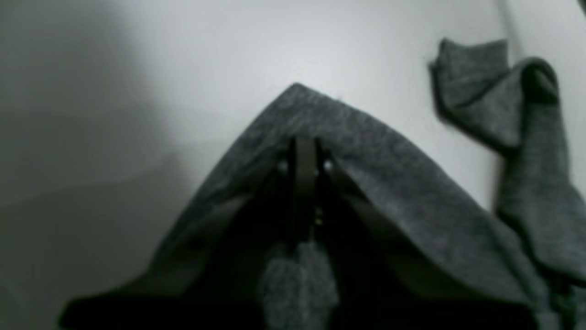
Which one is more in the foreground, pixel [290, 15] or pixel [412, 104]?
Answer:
Pixel [290, 15]
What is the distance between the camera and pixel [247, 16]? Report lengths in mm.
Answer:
Approximately 118 mm
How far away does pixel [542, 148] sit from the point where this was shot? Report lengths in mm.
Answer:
Approximately 169 mm
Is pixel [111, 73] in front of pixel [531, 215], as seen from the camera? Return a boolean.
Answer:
True
